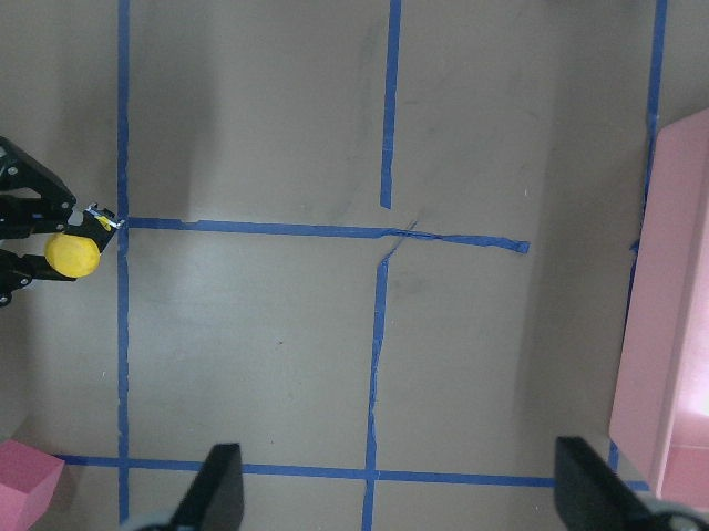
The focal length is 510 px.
camera depth of the spot at pixel (643,146) (centimeters):
46
depth of the spot at pixel (565,82) (centimeters):
46
sensor-to-spot at pixel (588,93) distance (centimeters):
46
the spot at pixel (681,29) camera range (centimeters):
45
